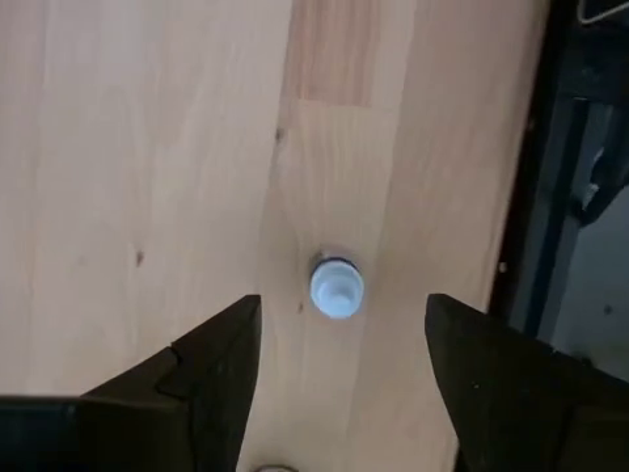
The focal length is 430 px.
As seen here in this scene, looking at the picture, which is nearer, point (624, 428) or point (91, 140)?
point (624, 428)

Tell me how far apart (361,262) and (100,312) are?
4.38 inches

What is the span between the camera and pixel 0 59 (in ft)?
0.519

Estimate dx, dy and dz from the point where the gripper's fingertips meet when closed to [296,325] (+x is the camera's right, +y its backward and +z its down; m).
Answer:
(-0.012, -0.069, 0.018)

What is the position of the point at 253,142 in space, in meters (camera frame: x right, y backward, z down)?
(-0.025, -0.169, -0.037)

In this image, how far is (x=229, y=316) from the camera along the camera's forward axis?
3.46 inches

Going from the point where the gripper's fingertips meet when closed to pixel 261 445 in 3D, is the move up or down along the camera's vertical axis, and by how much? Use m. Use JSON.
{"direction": "down", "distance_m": 0.072}

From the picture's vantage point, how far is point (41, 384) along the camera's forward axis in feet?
0.571

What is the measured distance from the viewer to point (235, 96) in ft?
0.546

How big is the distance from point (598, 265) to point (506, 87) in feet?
0.269

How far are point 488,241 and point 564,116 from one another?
55 millimetres

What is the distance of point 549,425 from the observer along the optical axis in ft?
0.180

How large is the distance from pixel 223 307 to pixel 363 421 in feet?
0.261

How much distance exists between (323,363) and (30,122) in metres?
0.154

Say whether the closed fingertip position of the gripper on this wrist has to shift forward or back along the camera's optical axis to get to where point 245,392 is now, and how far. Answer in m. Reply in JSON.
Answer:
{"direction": "back", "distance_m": 0.023}

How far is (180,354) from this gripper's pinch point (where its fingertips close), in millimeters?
49

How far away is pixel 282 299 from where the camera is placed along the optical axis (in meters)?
0.177

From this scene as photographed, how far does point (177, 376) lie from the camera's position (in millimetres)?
61

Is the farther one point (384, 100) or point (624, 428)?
point (384, 100)

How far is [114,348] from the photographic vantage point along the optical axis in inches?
6.87

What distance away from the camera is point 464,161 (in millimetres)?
176

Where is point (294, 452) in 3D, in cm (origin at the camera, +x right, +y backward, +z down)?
(-0.9, -18.5, 9.6)

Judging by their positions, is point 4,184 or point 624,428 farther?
point 4,184

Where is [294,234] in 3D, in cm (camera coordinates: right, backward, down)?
(-0.9, -17.4, -0.1)

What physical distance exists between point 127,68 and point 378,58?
9.8cm
